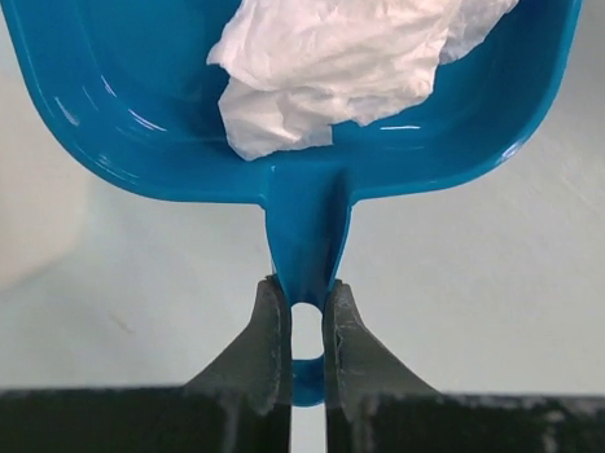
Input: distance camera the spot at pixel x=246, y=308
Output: 376mm, roughly.
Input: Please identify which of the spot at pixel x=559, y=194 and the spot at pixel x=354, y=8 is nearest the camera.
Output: The spot at pixel x=354, y=8 is the nearer one.
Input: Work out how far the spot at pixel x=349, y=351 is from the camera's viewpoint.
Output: 97mm from the camera.
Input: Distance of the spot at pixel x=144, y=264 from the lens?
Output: Maybe 386mm.
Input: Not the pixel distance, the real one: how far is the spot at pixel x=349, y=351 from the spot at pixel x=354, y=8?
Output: The distance is about 75mm.
